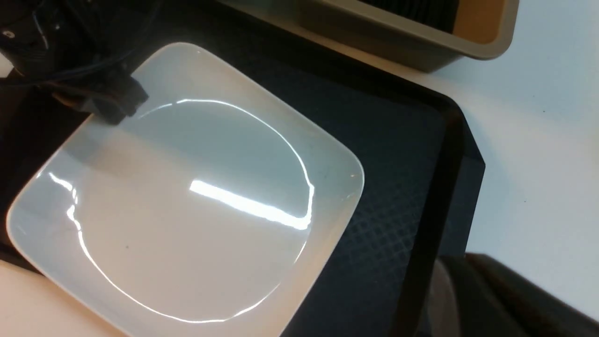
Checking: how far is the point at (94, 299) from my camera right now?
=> 354 mm.
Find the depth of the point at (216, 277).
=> 376 mm.
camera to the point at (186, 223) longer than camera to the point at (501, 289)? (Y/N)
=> Y.
